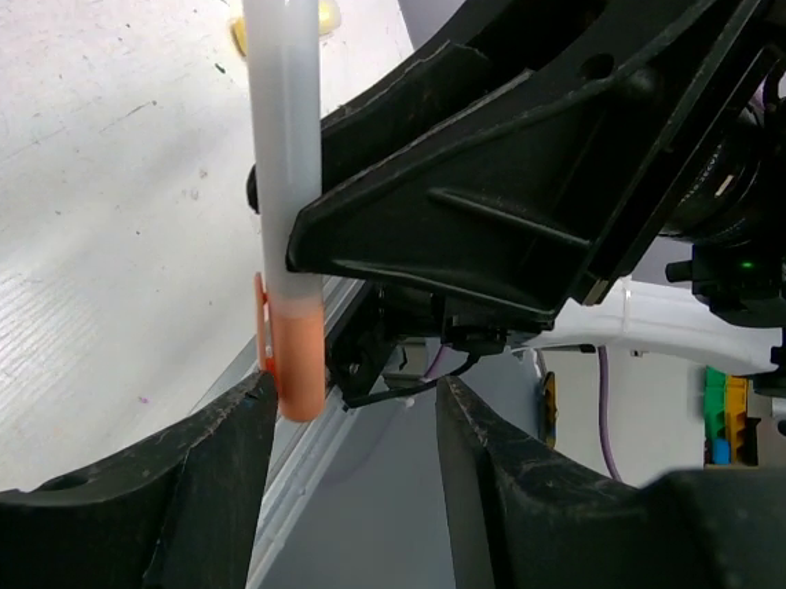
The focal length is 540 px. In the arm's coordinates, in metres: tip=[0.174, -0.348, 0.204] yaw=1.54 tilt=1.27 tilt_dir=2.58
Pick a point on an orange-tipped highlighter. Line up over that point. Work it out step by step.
Orange-tipped highlighter: at (281, 17)
Going straight down, the gripper lands at: (18, 377)
Gap right in the image ≈ -0.056 m (measured parallel to the ground, though from here the point appears right of the landing spot)
Gap up in the image ≈ 0.068 m
Image right, in the arm's axes = (cos(yaw), sin(yaw)) = (cos(1.54), sin(1.54)) = (0.031, 1.000)
Image up, in the arm's axes = (-sin(yaw), cos(yaw)) = (-1.000, 0.031)
Move = gap right · image right + gap up · image up = -0.056 · (0.031, 1.000) + 0.068 · (-1.000, 0.031) = (-0.070, -0.054) m
Goal = tip + move = (0.174, -0.348) + (-0.070, -0.054) = (0.104, -0.402) m
Distance to move = √((-0.070)² + (-0.054)²) = 0.088 m
Lined up before moving (within 0.02 m)? 0.088 ≥ 0.02, so no
